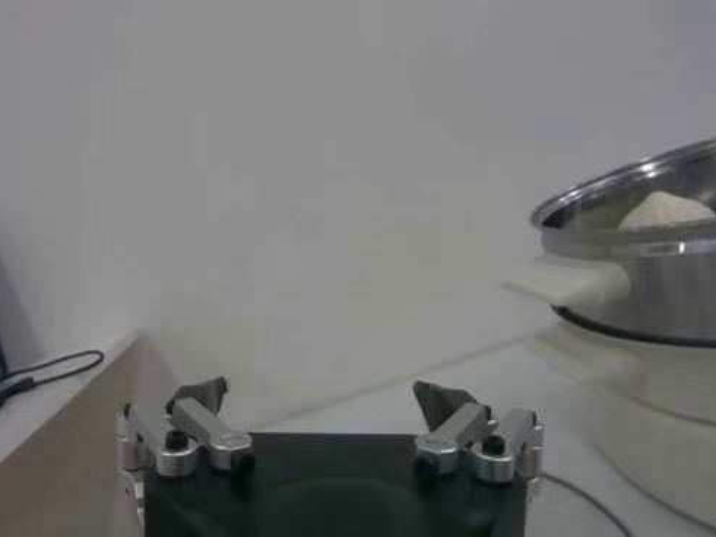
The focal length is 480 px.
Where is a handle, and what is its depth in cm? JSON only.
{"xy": [572, 282], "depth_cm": 31.3}
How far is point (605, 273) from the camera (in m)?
0.303
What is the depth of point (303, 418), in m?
0.691
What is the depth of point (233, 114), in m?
0.649
